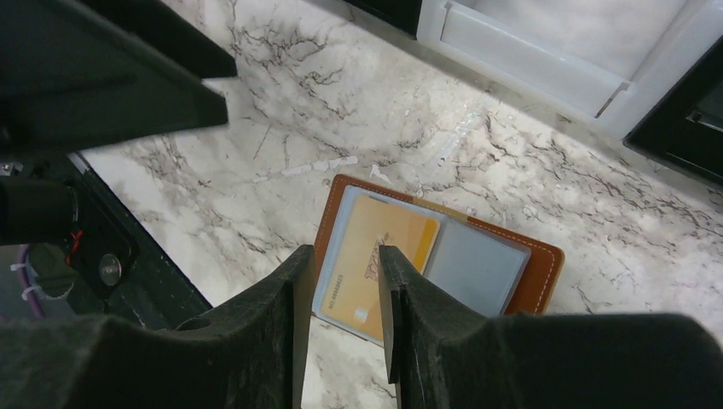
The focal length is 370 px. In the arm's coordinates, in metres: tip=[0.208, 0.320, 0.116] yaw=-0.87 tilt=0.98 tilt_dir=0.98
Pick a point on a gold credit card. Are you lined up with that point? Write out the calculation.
Gold credit card: at (384, 223)
Spot straight below the gripper: (411, 241)
Offset right in the picture ≈ -0.014 m
Offset up in the picture ≈ 0.012 m
Picture right, in the arm's axes = (cos(yaw), sin(yaw)) = (cos(-0.87), sin(-0.87)) = (0.645, -0.764)
Picture up, in the arm's axes = (-sin(yaw), cos(yaw)) = (0.764, 0.645)
Move = offset right × picture right + offset up × picture up = -0.014 × (0.645, -0.764) + 0.012 × (0.764, 0.645) = (0.000, 0.018) m
New position = tip + move = (0.208, 0.320) + (0.000, 0.018) = (0.208, 0.338) m
Distance to move = √(0.000² + 0.018²) = 0.018 m
Lined up (within 0.02 m)? 0.018 < 0.02, so yes
